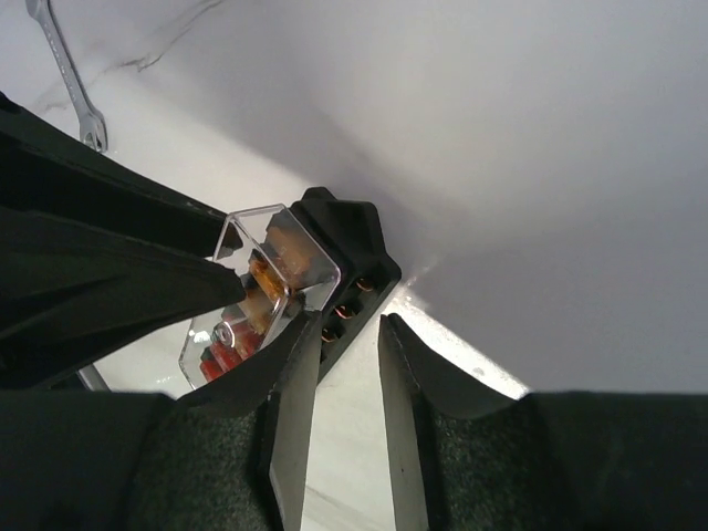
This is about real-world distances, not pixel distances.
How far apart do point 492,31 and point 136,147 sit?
0.785ft

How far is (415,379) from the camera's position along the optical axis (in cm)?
8.6

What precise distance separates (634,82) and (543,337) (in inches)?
2.84

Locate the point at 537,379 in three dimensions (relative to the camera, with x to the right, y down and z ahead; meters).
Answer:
(0.055, 0.034, 0.133)

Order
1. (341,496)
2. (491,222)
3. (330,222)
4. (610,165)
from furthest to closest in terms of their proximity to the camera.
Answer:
(341,496) > (330,222) > (491,222) > (610,165)

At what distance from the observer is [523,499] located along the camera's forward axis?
0.037 meters

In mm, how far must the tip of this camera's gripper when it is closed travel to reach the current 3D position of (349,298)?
9

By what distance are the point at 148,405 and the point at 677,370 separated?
0.410ft

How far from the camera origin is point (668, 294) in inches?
4.27

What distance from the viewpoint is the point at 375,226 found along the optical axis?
0.527 ft

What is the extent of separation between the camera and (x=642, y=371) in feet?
0.376

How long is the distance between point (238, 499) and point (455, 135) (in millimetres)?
119

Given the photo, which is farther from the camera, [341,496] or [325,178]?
[341,496]

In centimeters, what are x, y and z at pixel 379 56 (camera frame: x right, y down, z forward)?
(0.8, -7.4, 15.2)

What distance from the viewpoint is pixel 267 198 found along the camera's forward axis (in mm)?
202

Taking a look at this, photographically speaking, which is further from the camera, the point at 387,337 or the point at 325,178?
the point at 325,178

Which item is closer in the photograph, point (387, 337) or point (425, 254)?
point (387, 337)

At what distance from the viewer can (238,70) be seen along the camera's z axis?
20.2 centimetres

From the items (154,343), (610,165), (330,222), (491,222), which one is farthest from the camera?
(154,343)

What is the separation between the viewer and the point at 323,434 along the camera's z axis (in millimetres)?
203

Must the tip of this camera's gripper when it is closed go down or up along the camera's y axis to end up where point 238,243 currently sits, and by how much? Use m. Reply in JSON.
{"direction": "up", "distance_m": 0.027}

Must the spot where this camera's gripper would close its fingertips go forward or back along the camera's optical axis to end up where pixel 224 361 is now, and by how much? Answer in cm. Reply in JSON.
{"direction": "forward", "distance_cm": 2.3}

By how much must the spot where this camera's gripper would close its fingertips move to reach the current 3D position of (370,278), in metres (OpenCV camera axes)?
(0.010, -0.014, 0.006)

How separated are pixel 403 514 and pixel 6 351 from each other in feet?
0.409

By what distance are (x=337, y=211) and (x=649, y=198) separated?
97 millimetres

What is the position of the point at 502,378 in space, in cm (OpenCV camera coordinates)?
(4.7, 3.6, 14.0)

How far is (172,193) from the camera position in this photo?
0.471 ft
